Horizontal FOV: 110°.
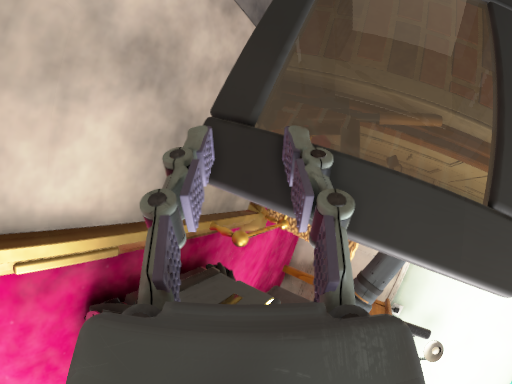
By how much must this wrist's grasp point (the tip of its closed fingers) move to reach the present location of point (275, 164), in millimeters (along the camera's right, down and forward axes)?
(16, 0, 25)

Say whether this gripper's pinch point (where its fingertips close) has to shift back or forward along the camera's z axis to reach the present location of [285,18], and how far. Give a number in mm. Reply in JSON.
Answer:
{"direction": "forward", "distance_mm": 53}

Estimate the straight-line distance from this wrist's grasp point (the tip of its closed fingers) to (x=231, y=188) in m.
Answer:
0.037

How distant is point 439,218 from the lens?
0.125 m

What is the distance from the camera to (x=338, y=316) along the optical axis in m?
0.062

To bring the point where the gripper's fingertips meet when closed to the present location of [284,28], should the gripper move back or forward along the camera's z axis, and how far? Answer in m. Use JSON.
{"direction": "forward", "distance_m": 0.050}

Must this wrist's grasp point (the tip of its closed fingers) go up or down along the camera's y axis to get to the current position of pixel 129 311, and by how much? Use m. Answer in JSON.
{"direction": "down", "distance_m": 0.049}

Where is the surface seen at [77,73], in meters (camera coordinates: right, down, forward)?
(-0.204, -0.135, 0.235)

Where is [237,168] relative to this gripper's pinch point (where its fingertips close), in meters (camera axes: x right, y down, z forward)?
(-0.008, 0.002, 0.033)

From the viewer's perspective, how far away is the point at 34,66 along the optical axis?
0.606 feet

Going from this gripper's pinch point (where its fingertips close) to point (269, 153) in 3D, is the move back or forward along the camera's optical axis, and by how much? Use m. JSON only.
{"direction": "forward", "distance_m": 0.028}

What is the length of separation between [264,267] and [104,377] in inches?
52.18

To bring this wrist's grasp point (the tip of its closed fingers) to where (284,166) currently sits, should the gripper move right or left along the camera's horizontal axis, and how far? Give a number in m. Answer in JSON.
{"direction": "right", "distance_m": 0.022}

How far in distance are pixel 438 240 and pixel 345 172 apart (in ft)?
0.223

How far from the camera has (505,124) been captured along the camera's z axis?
11.8 cm

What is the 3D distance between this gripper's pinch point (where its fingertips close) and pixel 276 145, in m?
0.035

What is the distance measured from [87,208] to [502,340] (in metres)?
2.578

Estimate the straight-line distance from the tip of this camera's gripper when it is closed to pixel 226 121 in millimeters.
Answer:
59

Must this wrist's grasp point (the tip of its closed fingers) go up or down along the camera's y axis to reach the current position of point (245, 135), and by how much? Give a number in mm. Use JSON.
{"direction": "up", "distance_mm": 21}

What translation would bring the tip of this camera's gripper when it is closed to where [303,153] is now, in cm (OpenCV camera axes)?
(2.6, -0.1, -1.7)
